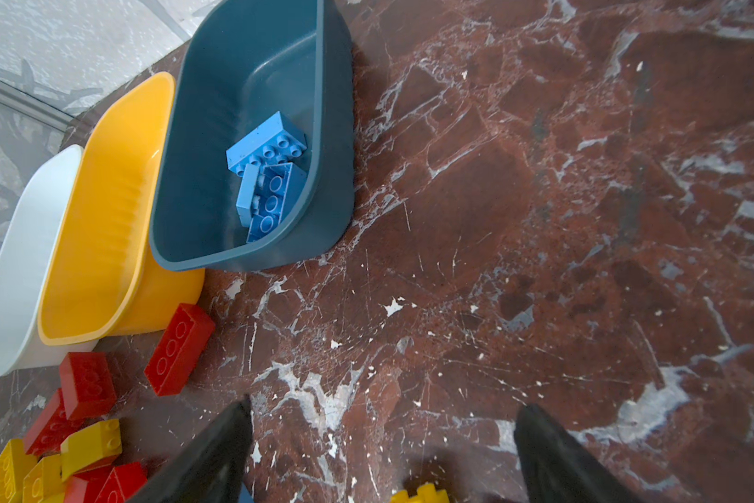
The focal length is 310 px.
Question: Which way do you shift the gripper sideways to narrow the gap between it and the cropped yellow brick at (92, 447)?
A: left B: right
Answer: A

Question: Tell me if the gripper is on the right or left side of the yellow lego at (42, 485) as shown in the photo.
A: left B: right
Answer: B

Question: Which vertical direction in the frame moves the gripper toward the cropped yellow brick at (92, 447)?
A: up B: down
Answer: B

